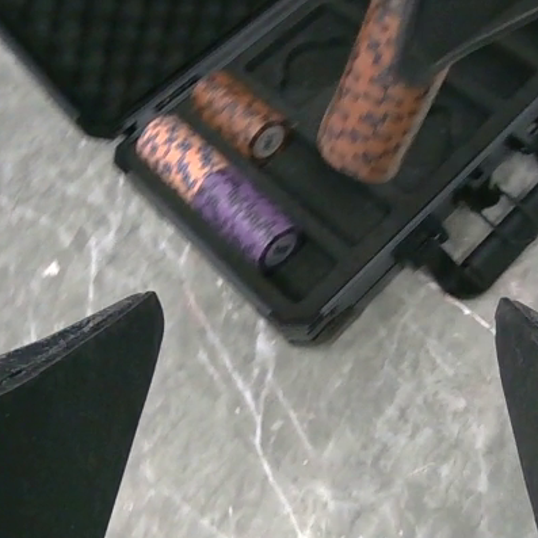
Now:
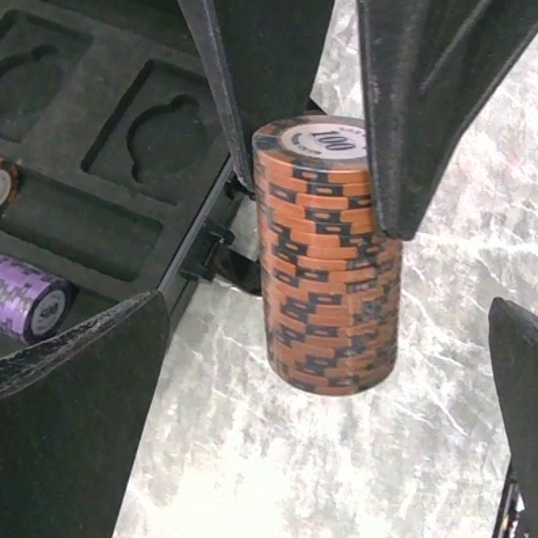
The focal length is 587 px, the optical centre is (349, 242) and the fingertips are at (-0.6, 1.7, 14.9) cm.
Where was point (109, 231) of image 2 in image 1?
[346, 200]
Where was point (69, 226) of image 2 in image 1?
[316, 187]
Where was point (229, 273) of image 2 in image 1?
[434, 267]
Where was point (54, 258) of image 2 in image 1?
[299, 208]
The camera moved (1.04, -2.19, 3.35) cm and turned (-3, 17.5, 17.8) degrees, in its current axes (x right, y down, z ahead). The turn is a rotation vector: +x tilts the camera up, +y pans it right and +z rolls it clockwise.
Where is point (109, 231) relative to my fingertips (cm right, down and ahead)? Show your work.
Same point in image 1: (346, 200)
Lens distortion: small, but the parallax is too slight for a reliable depth
Estimated depth: about 36.0 cm
Right of the camera = (x - centre x) * depth / focal length = (109 - 349) * 36.0 / 587 = -14.7 cm
Down from the camera = (y - centre y) * depth / focal length = (231 - 242) * 36.0 / 587 = -0.7 cm
From the fingertips = (right, down, depth) - fingertips = (-14.7, -0.7, 36.0) - (-0.6, 1.7, 14.9) = (-14.1, -2.4, 21.1) cm
Would the fingertips close on that exact spot? no
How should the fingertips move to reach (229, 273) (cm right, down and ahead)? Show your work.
Same point in image 1: (434, 267)
Lens distortion: small
Corrected for the turn = (434, 267) rotated by (3, -17.5, -17.8) degrees = (255, 237)
Disparity in y = 237 - 273 = -36 px
Pixels from centre = 237 - 242 = -5 px
Depth = (focal length * move down - pixels from centre * move ahead) / disparity = (587 * (-2.19) - (-5) * 3.35) / (-36) = (-1285.53 - (-16.75)) / (-36) = -1268.78 / (-36) = 35.2 cm
Right of the camera = (x - centre x) * depth / focal length = (229 - 349) * 35.2 / 587 = -7.2 cm
Down from the camera = (y - centre y) * depth / focal length = (273 - 242) * 35.2 / 587 = 1.9 cm
From the fingertips = (right, down, depth) - fingertips = (-7.2, 1.9, 35.2) - (-0.6, 1.7, 14.9) = (-6.6, 0.2, 20.3) cm
Would the fingertips close on that exact spot? no
